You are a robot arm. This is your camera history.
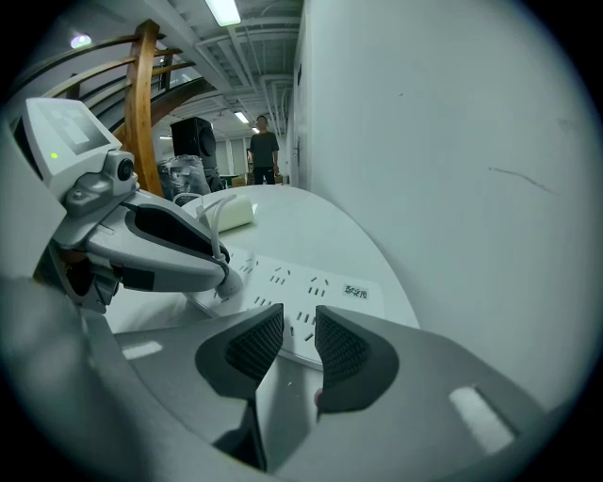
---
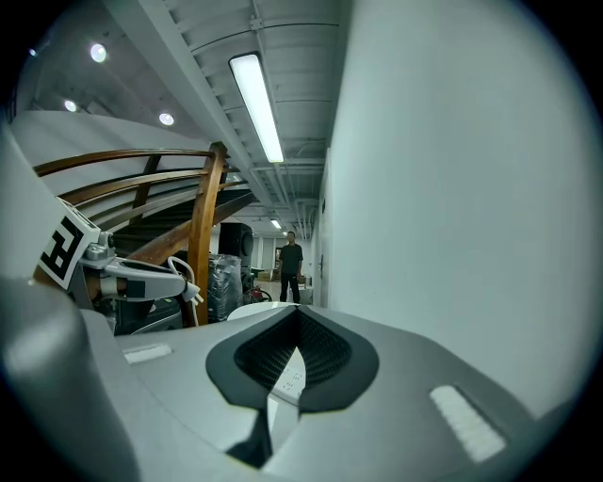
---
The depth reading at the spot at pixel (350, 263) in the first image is 20.8 cm.
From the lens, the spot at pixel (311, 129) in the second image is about 135.6 cm away.
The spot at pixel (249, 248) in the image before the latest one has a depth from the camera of 24.6 cm.
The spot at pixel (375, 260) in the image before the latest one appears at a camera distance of 21.1 cm.
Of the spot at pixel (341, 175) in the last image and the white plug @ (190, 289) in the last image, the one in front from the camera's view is the white plug @ (190, 289) in the last image.
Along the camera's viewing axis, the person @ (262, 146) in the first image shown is 192.9 cm out.
